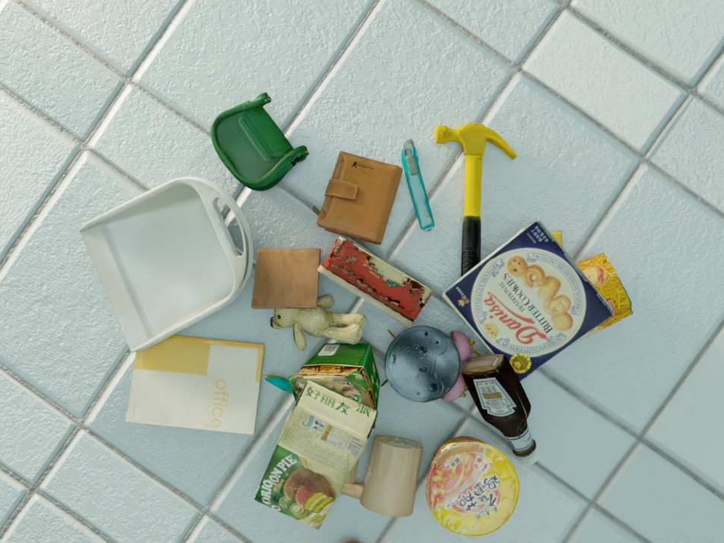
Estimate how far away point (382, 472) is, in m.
1.039
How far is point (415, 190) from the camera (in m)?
1.098
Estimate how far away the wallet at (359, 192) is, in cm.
108.8
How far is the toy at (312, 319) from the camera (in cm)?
106.7
